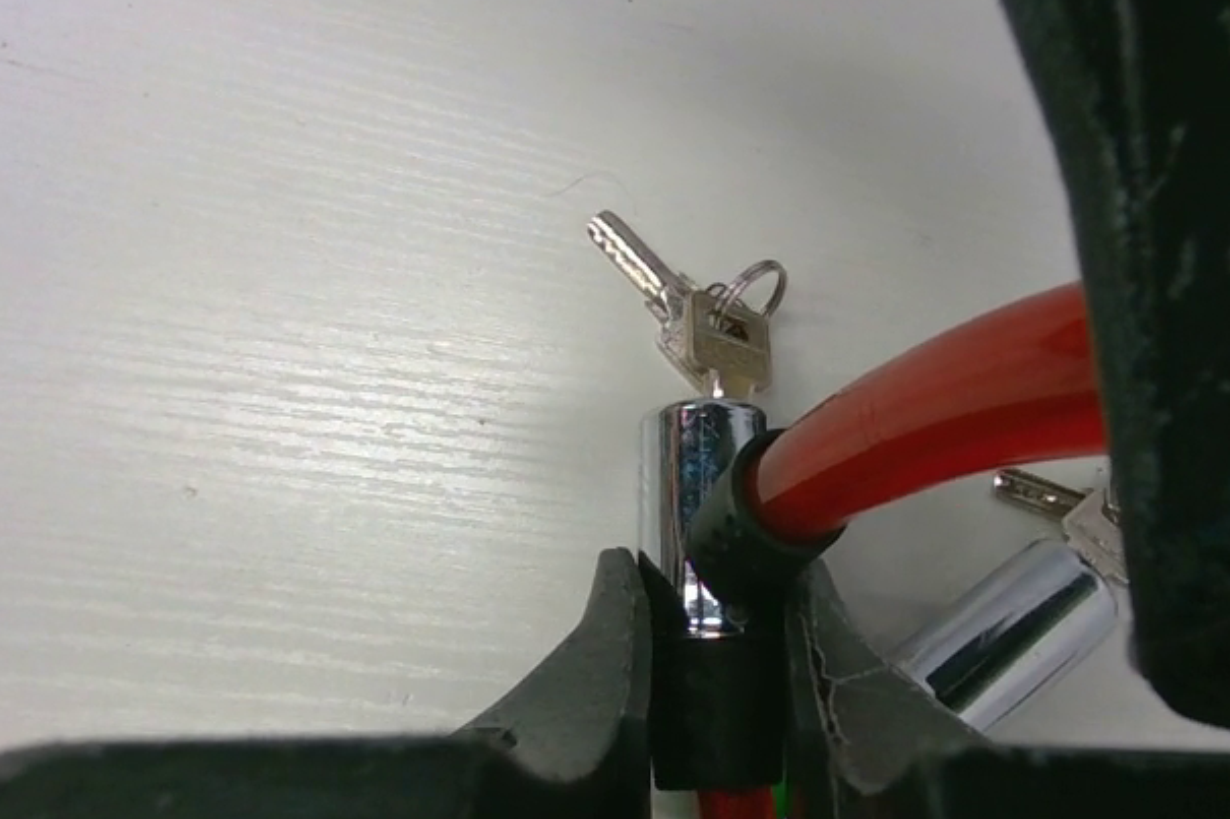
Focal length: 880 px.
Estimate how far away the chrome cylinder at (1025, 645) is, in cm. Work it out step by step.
Real span ≈ 2.0 cm
Endpoints: (977, 586), (1053, 679)
Span in pixels = √((1053 − 977)² + (679 − 586)²) = 120 px
Distance = focal length × real span ÷ span in pixels = 880 × 2.0 ÷ 120 = 14.7 cm
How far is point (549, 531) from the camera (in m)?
0.154
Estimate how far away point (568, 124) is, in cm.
17.3
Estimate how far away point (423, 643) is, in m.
0.146
